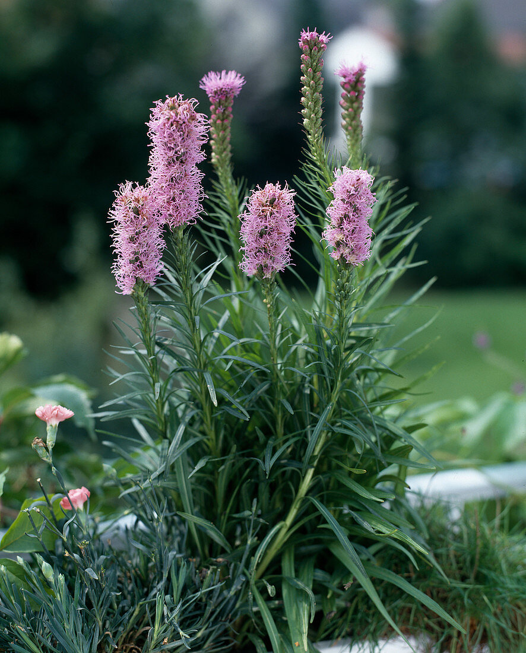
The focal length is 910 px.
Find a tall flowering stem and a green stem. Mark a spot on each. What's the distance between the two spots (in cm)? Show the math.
Tall flowering stem: at (346, 255), depth ≈ 85.5 cm
Green stem: at (332, 402), depth ≈ 91.3 cm
Difference across the image ≈ 14.2 cm
Depth difference = 91.3 - 85.5 = 5.8 cm
Total distance = √(difference across the image² + depth difference²) = √(14.2² + 5.8²) = 15.3 cm
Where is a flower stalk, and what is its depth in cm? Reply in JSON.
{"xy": [150, 354], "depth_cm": 92.4}
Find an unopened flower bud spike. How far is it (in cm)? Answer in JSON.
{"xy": [313, 92], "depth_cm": 91.9}
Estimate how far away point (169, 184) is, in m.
0.872
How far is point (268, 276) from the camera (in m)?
0.880
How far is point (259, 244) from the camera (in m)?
0.868
